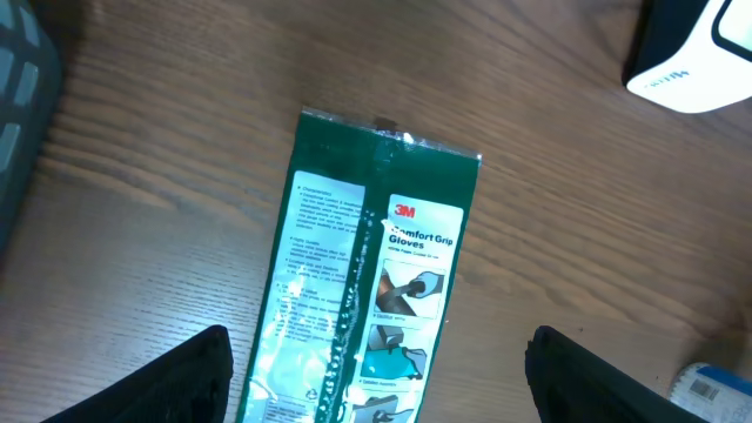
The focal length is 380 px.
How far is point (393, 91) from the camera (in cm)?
28.6
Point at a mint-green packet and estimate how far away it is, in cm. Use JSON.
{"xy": [380, 187], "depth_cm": 27.7}
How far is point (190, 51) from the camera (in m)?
0.251
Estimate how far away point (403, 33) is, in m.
0.285
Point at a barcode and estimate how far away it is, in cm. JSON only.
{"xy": [700, 388], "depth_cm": 35.7}
